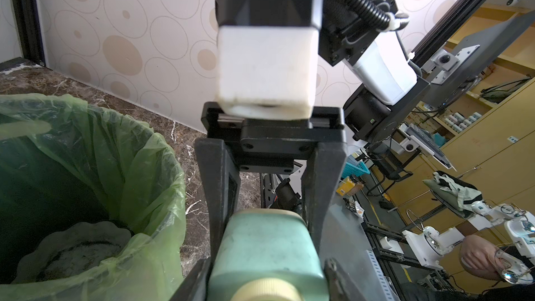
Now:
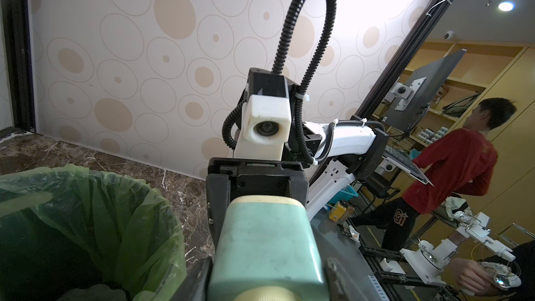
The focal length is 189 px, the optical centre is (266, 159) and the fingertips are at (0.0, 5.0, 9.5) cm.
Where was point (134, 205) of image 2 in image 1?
[136, 148]
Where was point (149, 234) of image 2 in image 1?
[152, 180]
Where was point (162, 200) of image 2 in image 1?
[165, 146]
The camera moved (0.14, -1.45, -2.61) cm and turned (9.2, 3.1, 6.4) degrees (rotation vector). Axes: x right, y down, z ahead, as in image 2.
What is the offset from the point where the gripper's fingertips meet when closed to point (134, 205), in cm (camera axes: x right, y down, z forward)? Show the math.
Match in image 1: (136, 148)
Lens distortion: small
Without the rotation = (136, 148) rotated by (-9.2, -3.1, -6.4) degrees = (120, 194)
Parallax in x = 120 − 134 = -14 px
Pixels from centre = 120 − 266 = -146 px
Depth = (focal length × move right − pixels from centre × move ahead) ÷ parallax = (189 × 0.14 − (-146) × (-2.61)) ÷ (-14) = (26.46 − 381.06) ÷ (-14) = -354.6 ÷ (-14) = 25.3 cm
Right of the camera ≈ -17.8 cm
Down from the camera ≈ 5.7 cm
Offset = (right, down, depth) − fingertips = (-17.8, 5.7, 25.3) − (0.0, 5.0, 9.5) = (-17.8, 0.7, 15.8) cm
If I closed now, would that point be between the fingertips? no
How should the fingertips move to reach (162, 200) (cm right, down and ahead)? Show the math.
Match in image 1: (165, 146)
Lens distortion: small, but non-square pixels can throw off triangulation
Estimated depth ≈ 25.5 cm
Right of the camera ≈ -14.1 cm
Down from the camera ≈ 5.1 cm
Offset = (right, down, depth) − fingertips = (-14.1, 5.1, 25.5) − (0.0, 5.0, 9.5) = (-14.1, 0.1, 16.0) cm
If I closed now, would that point be between the fingertips? no
